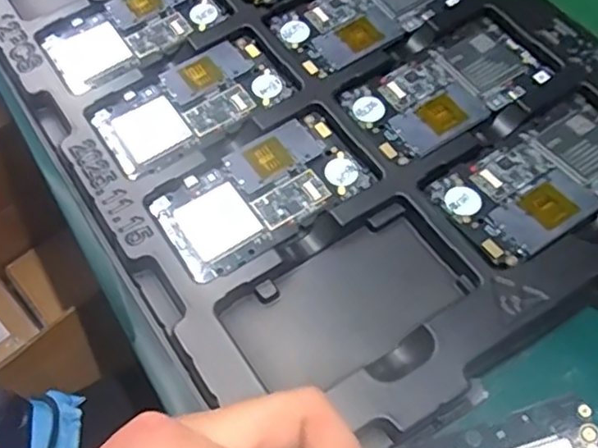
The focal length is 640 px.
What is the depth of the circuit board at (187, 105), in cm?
43.0
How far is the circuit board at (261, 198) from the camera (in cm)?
39.3
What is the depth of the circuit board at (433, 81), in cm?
41.5
